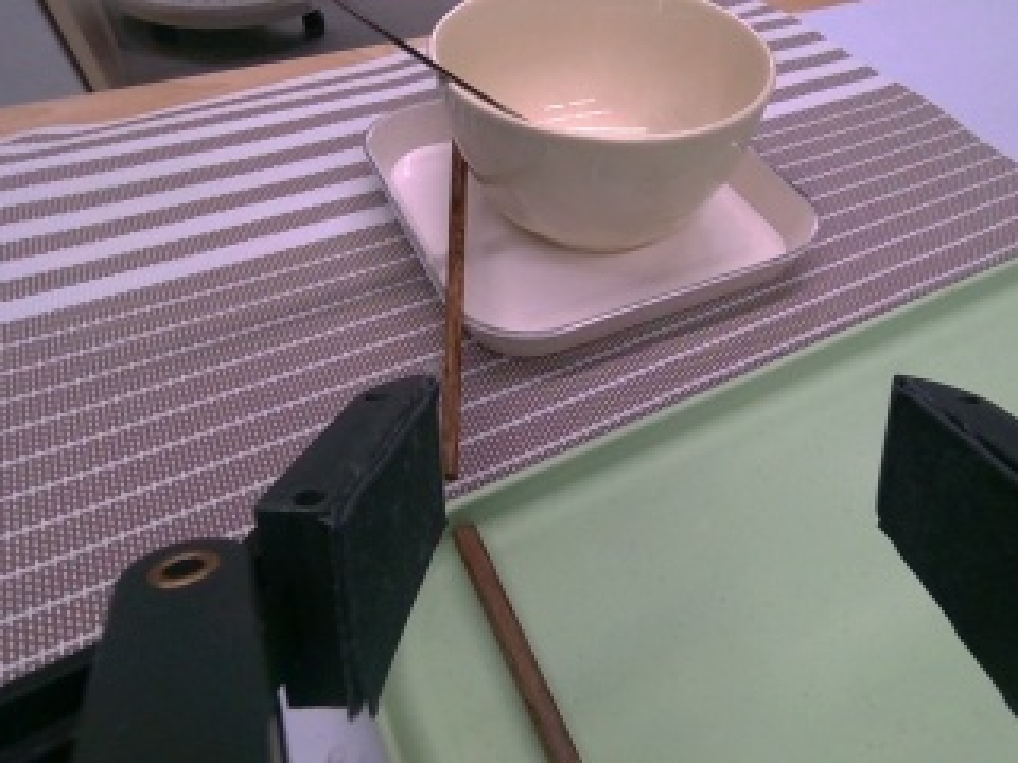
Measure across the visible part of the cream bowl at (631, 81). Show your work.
Actual size ≈ 9.8 cm
Opposite edges: (453, 125), (755, 125)
Apparent size = 755 - 453 = 302 px
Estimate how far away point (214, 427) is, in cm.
21.0
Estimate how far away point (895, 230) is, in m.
0.30
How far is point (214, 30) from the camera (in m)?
1.58
